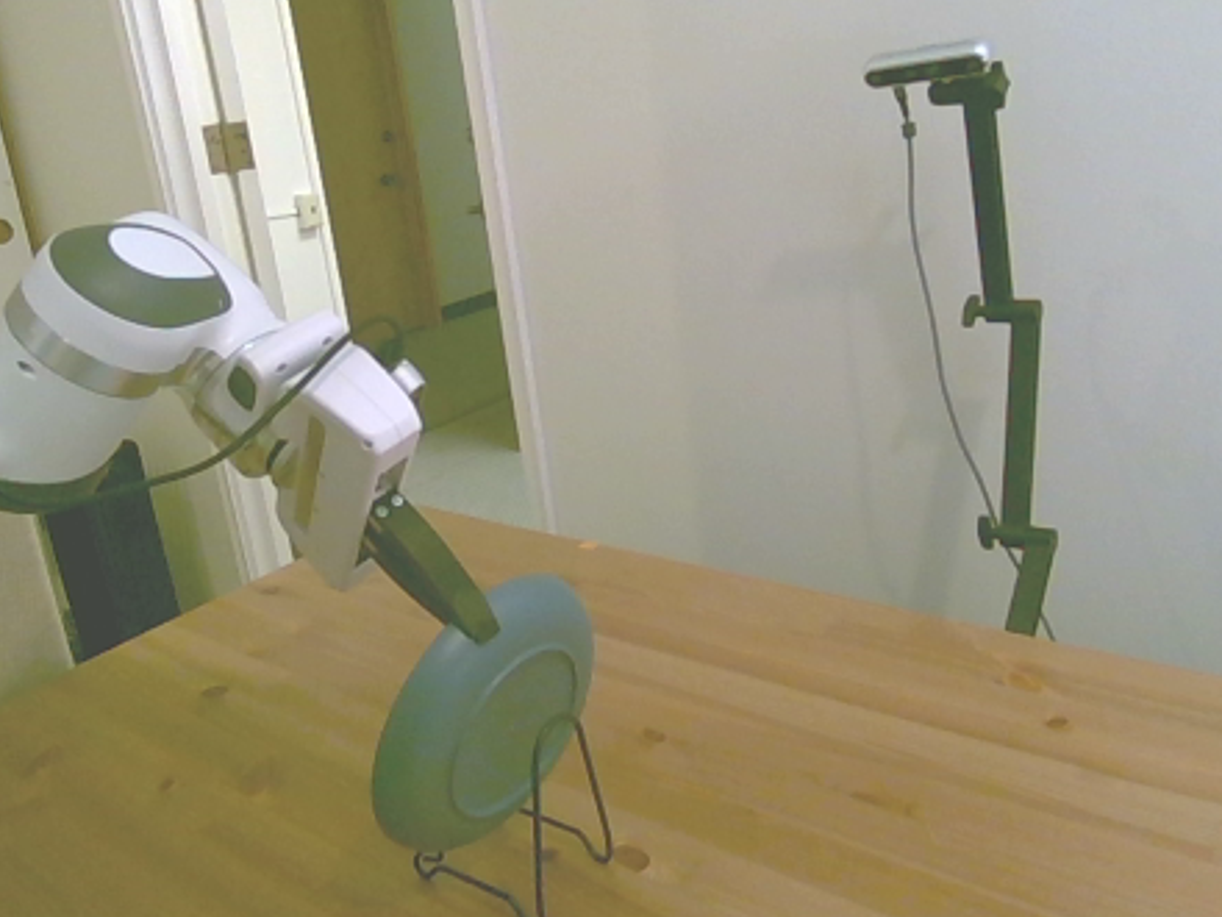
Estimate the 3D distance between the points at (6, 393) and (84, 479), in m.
0.072
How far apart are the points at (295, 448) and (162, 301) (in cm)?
11.9
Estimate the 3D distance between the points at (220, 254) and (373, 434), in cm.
20.1
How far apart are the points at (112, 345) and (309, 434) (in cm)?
11.8
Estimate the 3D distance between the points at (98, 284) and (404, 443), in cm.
18.1
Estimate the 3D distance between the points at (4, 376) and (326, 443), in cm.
17.5
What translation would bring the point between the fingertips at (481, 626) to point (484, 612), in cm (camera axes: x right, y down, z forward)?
0.2, -0.9, -0.4
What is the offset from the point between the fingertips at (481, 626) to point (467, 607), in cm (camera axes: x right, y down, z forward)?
-0.8, -1.3, -0.6
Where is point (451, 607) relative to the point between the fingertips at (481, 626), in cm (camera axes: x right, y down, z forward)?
-1.7, -1.4, -1.0
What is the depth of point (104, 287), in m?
0.577
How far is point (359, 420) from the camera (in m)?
0.584
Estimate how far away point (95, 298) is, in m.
0.574
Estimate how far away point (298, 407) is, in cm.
61.9
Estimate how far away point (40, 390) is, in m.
0.590
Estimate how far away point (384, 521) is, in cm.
63.9
